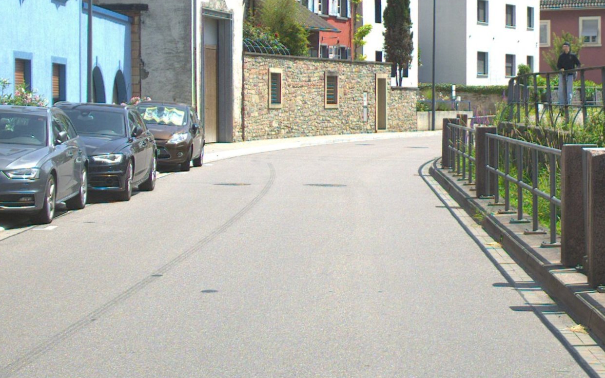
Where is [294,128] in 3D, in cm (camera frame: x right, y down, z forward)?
(-30, -214, 5911)

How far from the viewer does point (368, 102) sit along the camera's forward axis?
66.1m

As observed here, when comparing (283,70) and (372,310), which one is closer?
(372,310)

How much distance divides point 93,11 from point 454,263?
26712mm

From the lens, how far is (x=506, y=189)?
2586 centimetres

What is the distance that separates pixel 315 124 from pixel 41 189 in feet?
135

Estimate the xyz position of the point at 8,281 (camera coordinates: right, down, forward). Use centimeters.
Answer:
(-260, 81, 1480)

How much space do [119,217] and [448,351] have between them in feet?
38.9

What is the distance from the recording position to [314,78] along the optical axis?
61.0 meters

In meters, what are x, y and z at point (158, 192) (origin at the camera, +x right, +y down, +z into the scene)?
(-2.43, 0.06, 28.32)

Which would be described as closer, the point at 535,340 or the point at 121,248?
the point at 535,340

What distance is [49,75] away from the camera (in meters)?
37.6

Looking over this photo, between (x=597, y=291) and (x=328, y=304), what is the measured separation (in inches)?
86.1

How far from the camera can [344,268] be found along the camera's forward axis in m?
16.4

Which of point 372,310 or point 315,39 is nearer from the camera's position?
point 372,310

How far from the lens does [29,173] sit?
67.2 feet

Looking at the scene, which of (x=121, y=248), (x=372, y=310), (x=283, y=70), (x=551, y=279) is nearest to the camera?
(x=372, y=310)

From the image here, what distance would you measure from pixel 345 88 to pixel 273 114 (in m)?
8.11

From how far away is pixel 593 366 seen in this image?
422 inches

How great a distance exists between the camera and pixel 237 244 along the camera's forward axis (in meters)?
18.8

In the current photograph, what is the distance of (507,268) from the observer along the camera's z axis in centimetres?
1673

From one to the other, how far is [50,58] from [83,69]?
11.2 ft

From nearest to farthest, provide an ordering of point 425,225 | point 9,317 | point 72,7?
point 9,317
point 425,225
point 72,7
